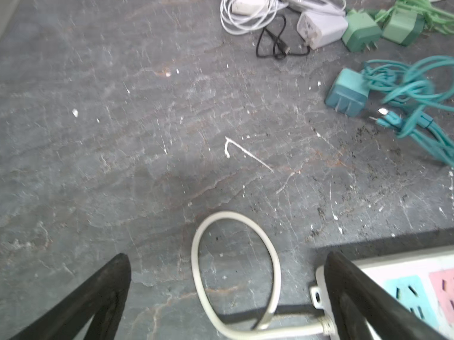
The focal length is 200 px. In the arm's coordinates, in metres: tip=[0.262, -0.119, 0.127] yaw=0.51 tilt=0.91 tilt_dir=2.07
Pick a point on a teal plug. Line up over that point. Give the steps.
Teal plug: at (347, 96)
Spot straight below the gripper: (224, 261)
Gap right in the image ≈ 0.151 m
Gap up in the image ≈ 0.165 m
Image right, in the arm's axes = (cos(yaw), sin(yaw)) = (cos(0.51), sin(0.51)) = (0.873, 0.488)
Image up, in the arm's axes = (-sin(yaw), cos(yaw)) = (-0.488, 0.873)
Move = gap right * image right + gap up * image up = 0.151 * (0.873, 0.488) + 0.165 * (-0.488, 0.873) = (0.051, 0.218) m
Goal = tip + move = (0.262, -0.119) + (0.051, 0.218) = (0.313, 0.099) m
Length of the move = sqrt(0.051^2 + 0.218^2) = 0.224 m
Lined up before the move (within 0.02 m)? 0.224 >= 0.02, so no
